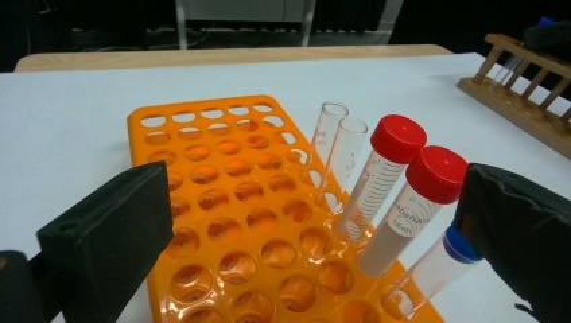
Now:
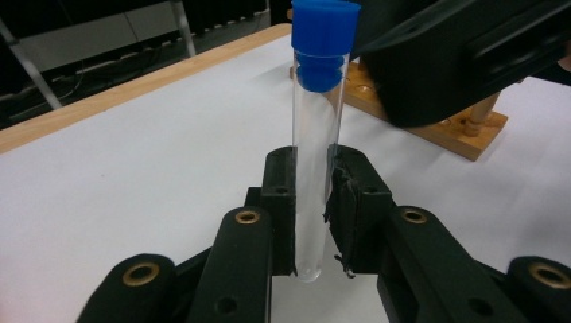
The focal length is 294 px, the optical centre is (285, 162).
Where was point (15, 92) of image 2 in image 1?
[151, 29]
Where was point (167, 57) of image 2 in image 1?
[279, 41]
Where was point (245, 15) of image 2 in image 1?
[356, 30]
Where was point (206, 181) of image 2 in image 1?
hidden
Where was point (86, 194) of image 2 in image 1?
[321, 107]
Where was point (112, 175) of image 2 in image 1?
[336, 102]
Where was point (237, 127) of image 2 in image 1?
[421, 104]
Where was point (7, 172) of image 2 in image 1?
[262, 75]
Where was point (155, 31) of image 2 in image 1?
[282, 17]
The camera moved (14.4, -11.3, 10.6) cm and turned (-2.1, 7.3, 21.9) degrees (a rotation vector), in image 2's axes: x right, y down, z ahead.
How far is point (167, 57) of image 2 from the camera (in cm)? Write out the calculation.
In image 1: (279, 41)
Lens distortion: small
With the camera's turn undone = (279, 41) rotated by (2.1, -7.3, -21.9) degrees = (193, 44)
Parallax in x = 193 − 167 = 26 px
Pixels from centre = 193 − 285 = -92 px
Depth = (focal length × move right − pixels from centre × move ahead) ÷ parallax = (294 × 14.4 − (-92) × 10.6) ÷ 26 = (4233.6 − (-975.2)) ÷ 26 = 5208.8 ÷ 26 = 200.3 cm
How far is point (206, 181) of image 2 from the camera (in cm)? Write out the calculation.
In image 1: hidden, so can't triangulate
Depth ≈ 26.2 cm
